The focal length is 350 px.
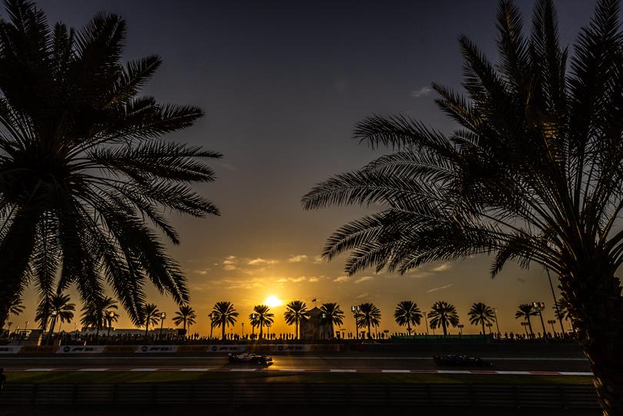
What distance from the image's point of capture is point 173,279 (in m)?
10.5

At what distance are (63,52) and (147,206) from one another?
4.90 metres

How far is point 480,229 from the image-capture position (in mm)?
8773

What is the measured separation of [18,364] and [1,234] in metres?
32.1

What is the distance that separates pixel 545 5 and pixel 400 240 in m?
6.51

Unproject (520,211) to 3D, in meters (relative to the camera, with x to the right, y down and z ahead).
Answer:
(5.02, 0.08, 8.25)

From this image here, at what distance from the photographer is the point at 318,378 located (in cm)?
2355

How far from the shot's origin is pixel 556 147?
7.27 m

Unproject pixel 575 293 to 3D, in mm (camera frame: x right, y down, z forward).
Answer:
(5537, 1791, 7208)

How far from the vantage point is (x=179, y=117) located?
34.8 feet

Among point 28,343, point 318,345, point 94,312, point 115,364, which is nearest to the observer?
point 94,312

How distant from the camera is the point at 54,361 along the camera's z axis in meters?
32.9

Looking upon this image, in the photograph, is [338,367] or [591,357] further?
[338,367]

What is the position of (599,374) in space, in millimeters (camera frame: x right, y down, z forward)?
(5726, 3315, 6851)

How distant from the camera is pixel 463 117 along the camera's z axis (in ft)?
30.1

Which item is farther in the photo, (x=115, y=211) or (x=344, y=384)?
(x=344, y=384)

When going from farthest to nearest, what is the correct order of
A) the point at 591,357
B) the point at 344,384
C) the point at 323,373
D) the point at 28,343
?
the point at 28,343
the point at 323,373
the point at 344,384
the point at 591,357

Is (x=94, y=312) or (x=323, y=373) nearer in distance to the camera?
(x=94, y=312)

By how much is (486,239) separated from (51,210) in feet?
34.2

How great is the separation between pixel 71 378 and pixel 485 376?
2808 centimetres

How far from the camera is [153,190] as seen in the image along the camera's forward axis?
10774mm

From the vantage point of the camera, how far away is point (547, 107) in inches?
312

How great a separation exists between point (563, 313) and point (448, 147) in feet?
288
